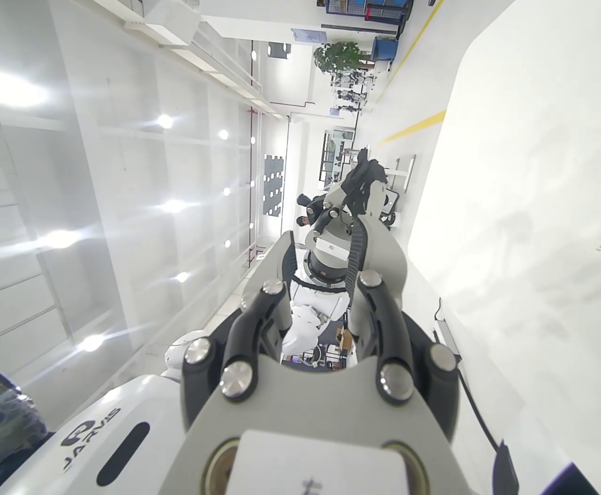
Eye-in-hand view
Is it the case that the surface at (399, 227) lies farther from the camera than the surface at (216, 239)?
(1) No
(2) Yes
(1) No
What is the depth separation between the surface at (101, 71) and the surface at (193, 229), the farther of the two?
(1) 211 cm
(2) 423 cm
(1) 211 cm
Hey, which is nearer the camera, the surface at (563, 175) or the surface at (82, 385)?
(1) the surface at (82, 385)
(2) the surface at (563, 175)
(2) the surface at (563, 175)
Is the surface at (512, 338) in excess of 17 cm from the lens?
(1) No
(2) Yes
(2) Yes
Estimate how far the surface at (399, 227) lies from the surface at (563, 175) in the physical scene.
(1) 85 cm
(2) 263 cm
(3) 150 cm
(2) 263 cm
